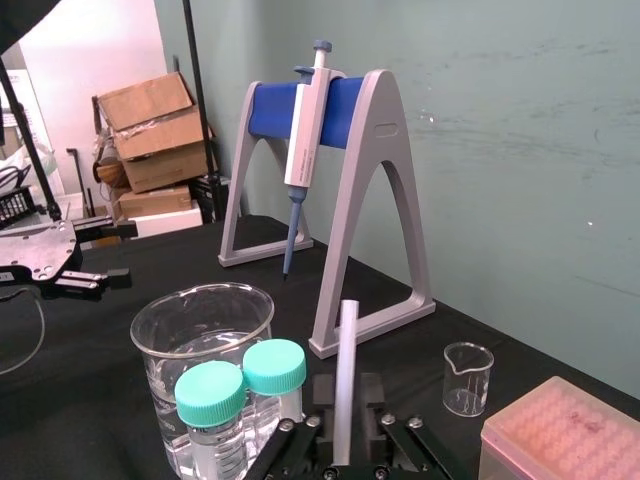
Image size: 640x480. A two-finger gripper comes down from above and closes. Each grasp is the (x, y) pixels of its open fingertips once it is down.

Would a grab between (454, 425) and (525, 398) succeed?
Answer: No

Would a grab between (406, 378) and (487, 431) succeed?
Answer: No

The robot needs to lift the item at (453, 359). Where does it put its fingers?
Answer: [[429, 375], [502, 391]]

